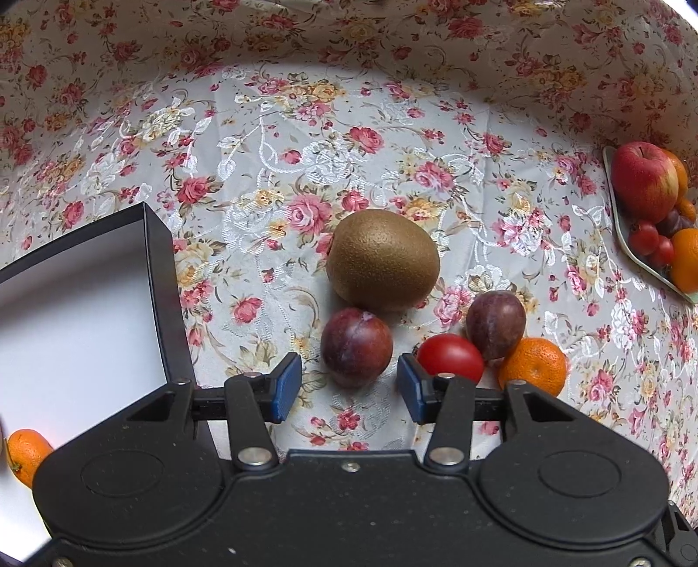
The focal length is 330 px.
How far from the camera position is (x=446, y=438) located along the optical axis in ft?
0.21

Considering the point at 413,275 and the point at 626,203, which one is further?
the point at 626,203

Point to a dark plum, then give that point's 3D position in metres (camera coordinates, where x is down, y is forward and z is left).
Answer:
(357,347), at (0.028, 0.140, -0.002)

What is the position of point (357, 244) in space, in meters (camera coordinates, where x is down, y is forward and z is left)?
(-0.017, 0.142, -0.002)

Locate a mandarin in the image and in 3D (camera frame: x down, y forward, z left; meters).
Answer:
(533, 365), at (0.042, 0.146, -0.093)

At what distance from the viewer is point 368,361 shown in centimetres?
14.1

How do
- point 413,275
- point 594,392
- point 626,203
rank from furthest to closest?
point 626,203 → point 594,392 → point 413,275

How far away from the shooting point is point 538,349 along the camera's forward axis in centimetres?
14.9

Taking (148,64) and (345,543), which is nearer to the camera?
(345,543)

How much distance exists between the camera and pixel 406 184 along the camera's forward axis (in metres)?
0.20

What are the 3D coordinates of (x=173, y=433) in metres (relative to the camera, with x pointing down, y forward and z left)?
(0.035, 0.061, 0.041)

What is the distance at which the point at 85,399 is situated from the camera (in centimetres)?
13.4

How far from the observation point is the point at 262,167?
19.5cm

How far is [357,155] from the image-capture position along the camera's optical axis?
20.5cm

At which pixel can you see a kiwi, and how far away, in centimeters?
[383, 260], 14.2 centimeters

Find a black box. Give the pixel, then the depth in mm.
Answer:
[162, 284], 134 mm

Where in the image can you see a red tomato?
(450,358)

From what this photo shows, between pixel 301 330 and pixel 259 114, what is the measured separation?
0.16m

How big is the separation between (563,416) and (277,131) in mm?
224

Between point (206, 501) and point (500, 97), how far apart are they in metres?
0.33

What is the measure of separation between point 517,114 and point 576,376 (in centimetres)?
22.7

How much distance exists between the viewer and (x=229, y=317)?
164 millimetres
